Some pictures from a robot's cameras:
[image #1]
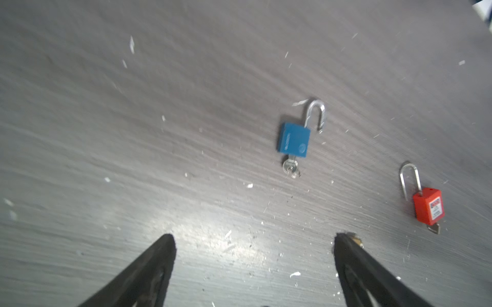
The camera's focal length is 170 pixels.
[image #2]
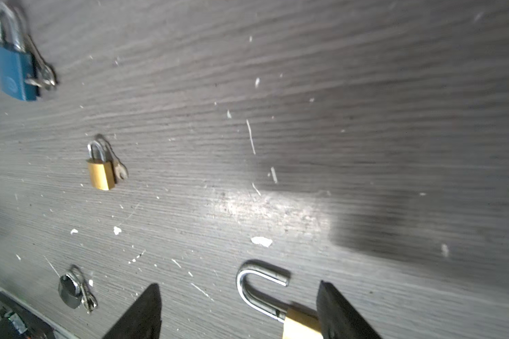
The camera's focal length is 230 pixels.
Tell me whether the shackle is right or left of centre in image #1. Right
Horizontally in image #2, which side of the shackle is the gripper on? Right
